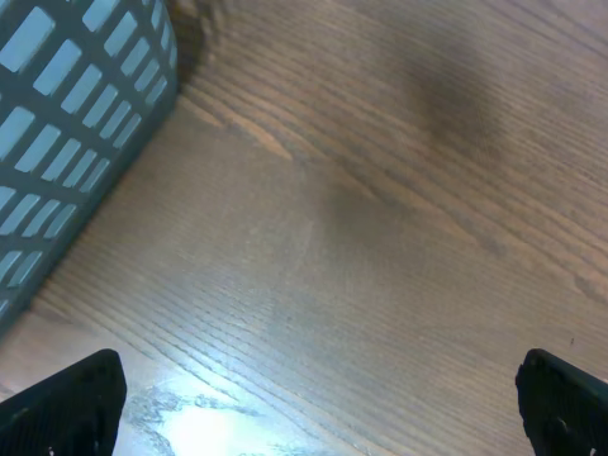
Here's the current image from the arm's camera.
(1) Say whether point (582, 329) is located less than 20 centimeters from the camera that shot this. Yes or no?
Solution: No.
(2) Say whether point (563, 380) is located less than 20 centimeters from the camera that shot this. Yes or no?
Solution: Yes.
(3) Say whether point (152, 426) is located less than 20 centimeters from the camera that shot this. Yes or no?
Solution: No.
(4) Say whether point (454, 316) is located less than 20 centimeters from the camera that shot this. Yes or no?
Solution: No.
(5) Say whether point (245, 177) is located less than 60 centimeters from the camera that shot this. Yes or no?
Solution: Yes.
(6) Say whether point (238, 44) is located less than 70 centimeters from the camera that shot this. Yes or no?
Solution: Yes.
